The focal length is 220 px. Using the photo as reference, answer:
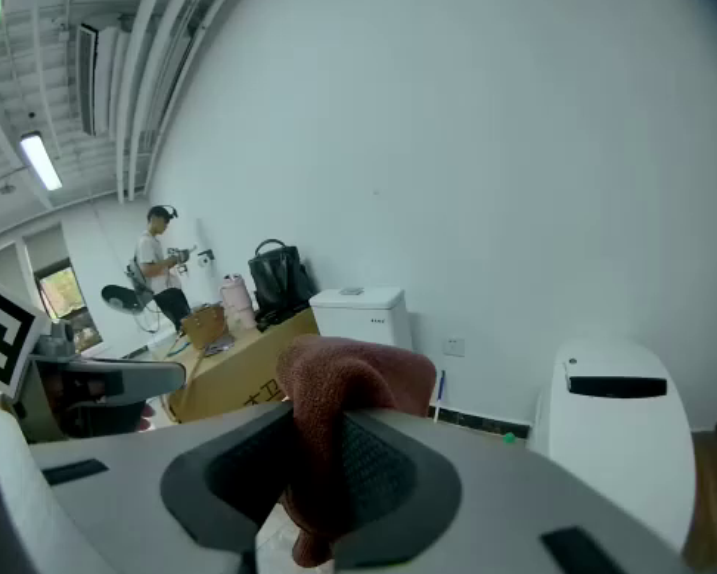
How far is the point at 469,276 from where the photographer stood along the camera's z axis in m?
0.72

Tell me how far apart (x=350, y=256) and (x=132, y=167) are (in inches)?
119.19

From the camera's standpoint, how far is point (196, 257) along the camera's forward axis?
1.96 meters

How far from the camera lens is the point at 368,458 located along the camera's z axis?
0.07m

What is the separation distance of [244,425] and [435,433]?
7.1 cm

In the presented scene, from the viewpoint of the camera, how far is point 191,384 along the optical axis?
0.56m

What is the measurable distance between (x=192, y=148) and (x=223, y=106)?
0.64 m

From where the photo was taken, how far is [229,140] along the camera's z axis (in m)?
1.09

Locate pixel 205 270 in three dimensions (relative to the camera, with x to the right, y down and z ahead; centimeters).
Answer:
(-155.7, -17.0, 194.2)

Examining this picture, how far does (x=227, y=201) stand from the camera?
1.31 m

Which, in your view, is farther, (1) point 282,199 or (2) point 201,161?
(2) point 201,161

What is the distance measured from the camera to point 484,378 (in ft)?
2.63

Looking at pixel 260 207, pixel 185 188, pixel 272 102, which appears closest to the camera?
pixel 272 102

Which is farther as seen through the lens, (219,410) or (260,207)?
(260,207)

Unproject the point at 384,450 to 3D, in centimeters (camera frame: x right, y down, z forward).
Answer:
(1.1, 5.6, 6.7)

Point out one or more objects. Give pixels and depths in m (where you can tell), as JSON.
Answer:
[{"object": "reddish-brown cloth", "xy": [356, 369], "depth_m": 0.102}, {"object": "toilet", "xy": [623, 425]}]

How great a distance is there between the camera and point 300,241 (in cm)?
107.8

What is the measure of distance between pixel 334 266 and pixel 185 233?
6.984 ft
